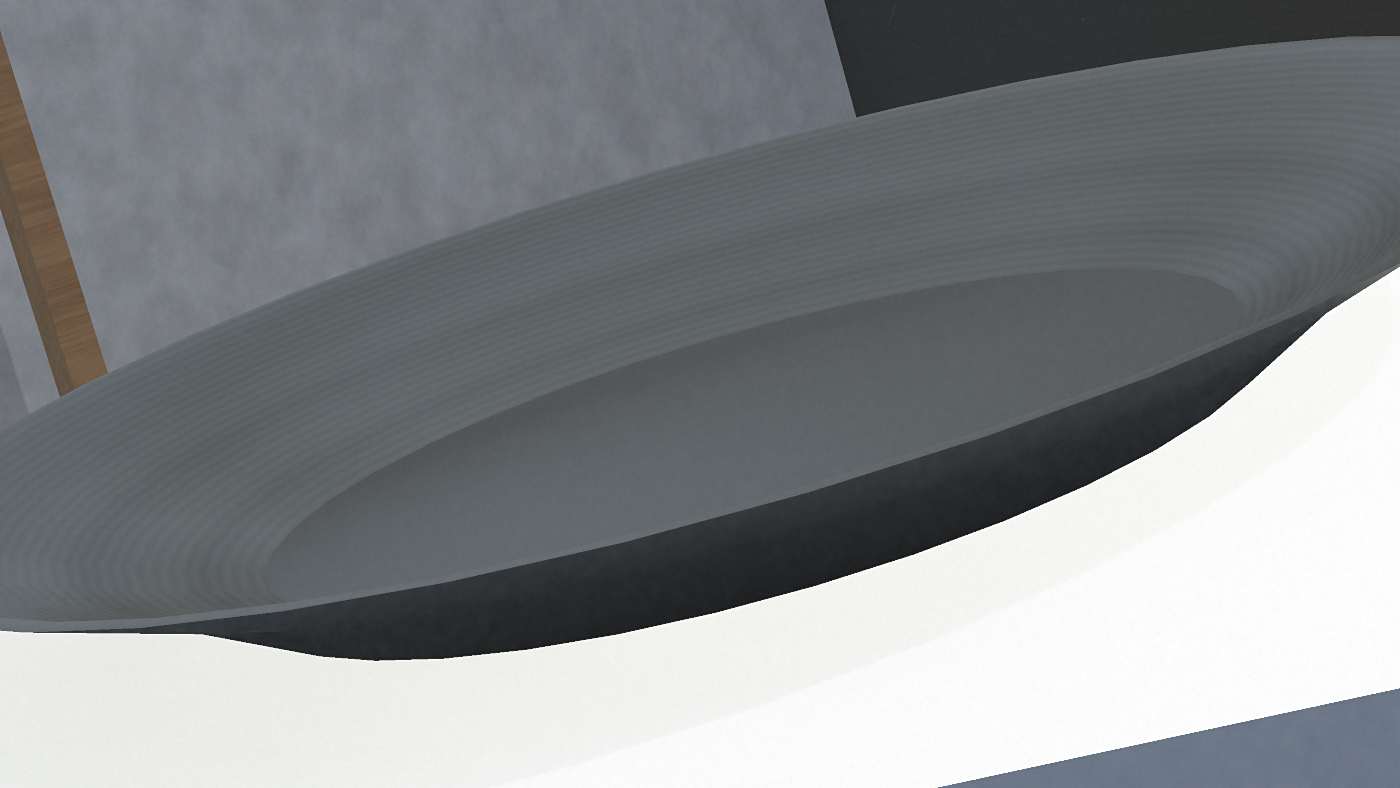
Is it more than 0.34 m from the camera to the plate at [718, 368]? yep
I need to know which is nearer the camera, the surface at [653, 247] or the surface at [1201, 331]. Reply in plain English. Checking the surface at [653, 247] against the surface at [1201, 331], the one with less depth is the surface at [1201, 331].
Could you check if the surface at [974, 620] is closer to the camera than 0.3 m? nope
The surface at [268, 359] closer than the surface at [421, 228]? yep
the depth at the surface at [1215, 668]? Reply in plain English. The camera is separated from the surface at [1215, 668] by 0.441 m.
